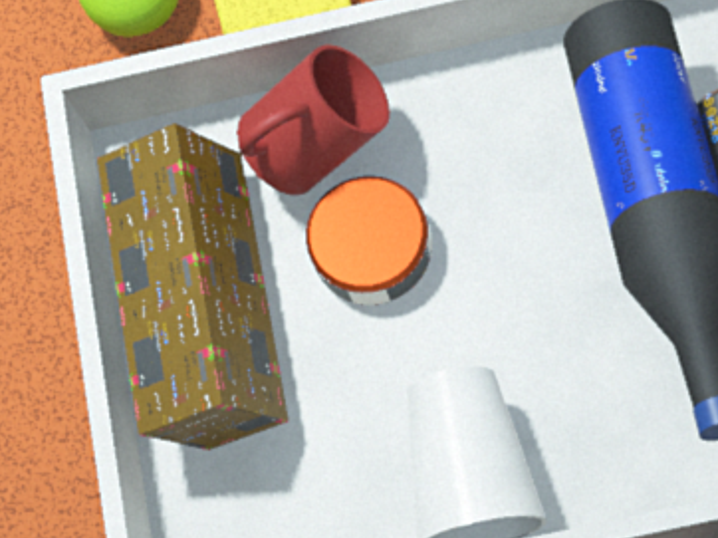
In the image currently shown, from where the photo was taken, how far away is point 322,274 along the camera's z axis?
4.229 feet

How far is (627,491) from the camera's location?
4.077 ft

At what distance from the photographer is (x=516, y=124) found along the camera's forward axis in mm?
1339

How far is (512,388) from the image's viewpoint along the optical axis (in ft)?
4.189

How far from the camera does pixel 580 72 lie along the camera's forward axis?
4.132 feet

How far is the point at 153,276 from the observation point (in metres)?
1.251

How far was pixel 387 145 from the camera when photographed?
1.348 m

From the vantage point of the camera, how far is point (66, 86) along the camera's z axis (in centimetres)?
131.8

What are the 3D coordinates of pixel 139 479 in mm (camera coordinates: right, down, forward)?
(-149, 143, 1284)

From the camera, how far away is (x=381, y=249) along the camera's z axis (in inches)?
50.61
